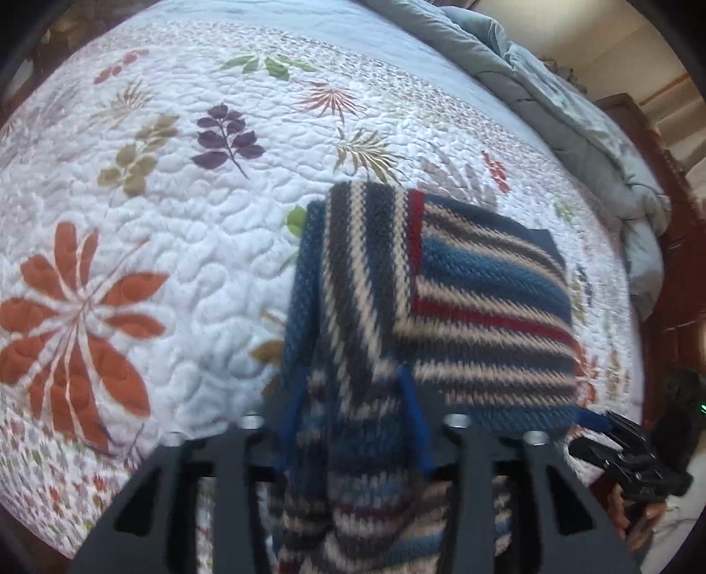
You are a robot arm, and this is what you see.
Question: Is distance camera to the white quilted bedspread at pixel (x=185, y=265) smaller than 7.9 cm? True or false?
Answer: False.

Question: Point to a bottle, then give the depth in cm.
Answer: No bottle in view.

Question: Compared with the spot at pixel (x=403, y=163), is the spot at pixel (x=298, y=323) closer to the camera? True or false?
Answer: True.

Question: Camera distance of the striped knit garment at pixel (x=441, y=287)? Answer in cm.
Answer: Approx. 14.5 cm.

